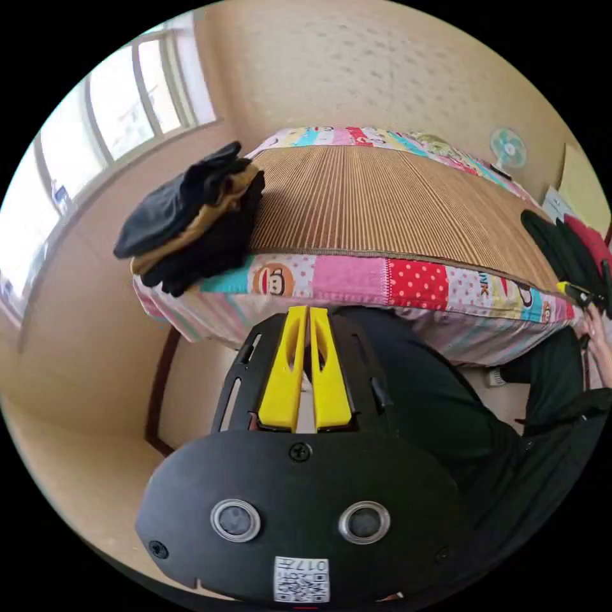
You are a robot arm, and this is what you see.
What distance separates the surface at (161, 222) from the surface at (252, 247) in inches? Roughly is fine. Tell me briefly.
About 9 inches.

What distance separates the surface at (177, 243) from the surface at (224, 168) in inches? Roughly is fine. Tell me briefly.
About 8 inches.

What distance separates the surface at (360, 310) from the surface at (252, 312) in inches? Roughly is fine. Tell me briefly.
About 11 inches.

Compute the depth of the surface at (161, 222) in camera coordinates. Give it in inches. Roughly is fine. Tell me briefly.
11 inches or so.

